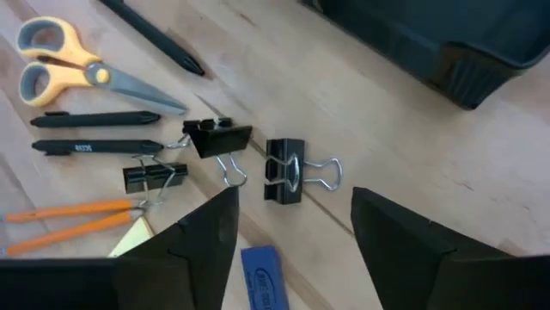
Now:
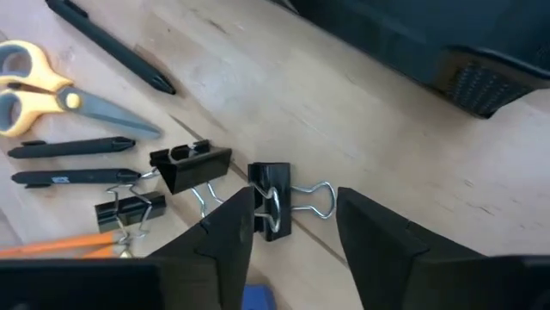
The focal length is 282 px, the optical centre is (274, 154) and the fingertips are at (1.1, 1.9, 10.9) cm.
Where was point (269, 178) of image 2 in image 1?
[287, 151]
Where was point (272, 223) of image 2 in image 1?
[290, 185]
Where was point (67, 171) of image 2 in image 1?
[90, 141]
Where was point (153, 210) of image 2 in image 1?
[175, 177]
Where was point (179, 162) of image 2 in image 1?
[209, 130]
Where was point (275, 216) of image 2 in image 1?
[293, 179]
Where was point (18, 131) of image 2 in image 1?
[43, 101]
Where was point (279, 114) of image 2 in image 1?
[297, 98]
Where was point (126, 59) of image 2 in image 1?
[158, 41]
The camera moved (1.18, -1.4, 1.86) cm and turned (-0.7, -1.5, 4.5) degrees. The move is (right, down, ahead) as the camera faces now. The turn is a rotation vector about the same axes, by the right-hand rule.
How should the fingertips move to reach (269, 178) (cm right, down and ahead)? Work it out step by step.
Match in image 1: (287, 151)
Lens distortion: small
Without the rotation = (287, 151) rotated by (0.7, 1.5, -4.5) degrees = (294, 146)
Disparity in y = 146 - 178 = -32 px
Pixels from centre = 146 - 154 = -8 px
Depth = (focal length * move down - pixels from centre * move ahead) / disparity = (282 * (-1.4) - (-8) * 1.86) / (-32) = (-394.8 - (-14.88)) / (-32) = -379.92 / (-32) = 11.9 cm
Right of the camera = (x - centre x) * depth / focal length = (269 - 274) * 11.9 / 282 = -0.2 cm
Down from the camera = (y - centre y) * depth / focal length = (178 - 154) * 11.9 / 282 = 1.0 cm
From the fingertips = (right, down, depth) - fingertips = (-0.2, 1.0, 11.9) - (1.1, 1.9, 10.9) = (-1.3, -0.9, 1.0) cm
If I closed now, would that point be between the fingertips? maybe
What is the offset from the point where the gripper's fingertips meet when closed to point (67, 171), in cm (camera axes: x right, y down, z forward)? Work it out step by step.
Match in image 1: (90, 141)
Lens distortion: small
Without the rotation = (90, 141) rotated by (0.7, 1.5, -4.5) degrees = (100, 152)
Disparity in x = 100 - 67 = 33 px
Pixels from centre = 100 - 274 = -174 px
Depth = (focal length * move right - pixels from centre * move ahead) / disparity = (282 * 1.18 - (-174) * 1.86) / 33 = (332.76 - (-323.64)) / 33 = 656.4 / 33 = 19.9 cm
Right of the camera ≈ -14.8 cm
Down from the camera ≈ 1.2 cm
From the fingertips = (right, down, depth) - fingertips = (-14.8, 1.2, 19.9) - (1.1, 1.9, 10.9) = (-15.9, -0.7, 9.0) cm
If I closed now, would that point be between the fingertips? no
